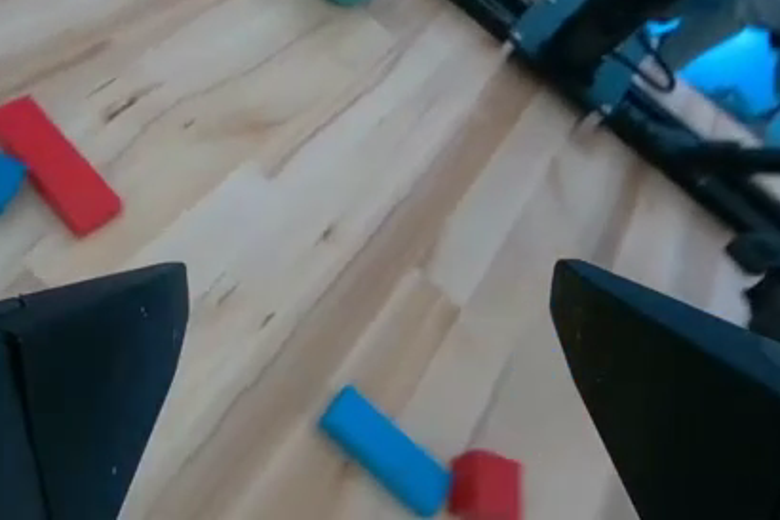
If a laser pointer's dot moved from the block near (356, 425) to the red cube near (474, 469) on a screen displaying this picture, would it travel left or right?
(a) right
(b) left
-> a
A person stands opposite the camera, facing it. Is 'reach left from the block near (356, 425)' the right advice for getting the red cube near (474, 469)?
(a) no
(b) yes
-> b
